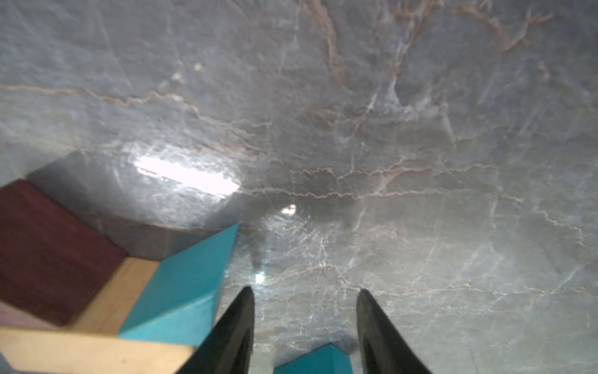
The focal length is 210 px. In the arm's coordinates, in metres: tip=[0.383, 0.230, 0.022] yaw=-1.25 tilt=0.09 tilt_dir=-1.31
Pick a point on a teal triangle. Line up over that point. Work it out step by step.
Teal triangle: pixel (171, 316)
Going straight down, the gripper lands at: (302, 277)
Gap right in the picture ~ -0.045 m
Gap up in the picture ~ 0.020 m (measured in the arm's xy plane; from this camera angle, the point appears below the landing spot)
Picture right, in the arm's axes = (cos(yaw), sin(yaw)) = (cos(-1.25), sin(-1.25)) = (0.315, -0.949)
Picture up, in the arm's axes = (-sin(yaw), cos(yaw)) = (0.949, 0.315)
Move = gap right * picture right + gap up * picture up = -0.045 * (0.315, -0.949) + 0.020 * (0.949, 0.315) = (0.005, 0.049) m
New position = tip + move = (0.383, 0.230) + (0.005, 0.049) = (0.388, 0.279) m
Distance to move = sqrt(0.005**2 + 0.049**2) = 0.049 m
Lined up before the move (within 0.02 m)? 0.049 >= 0.02, so no
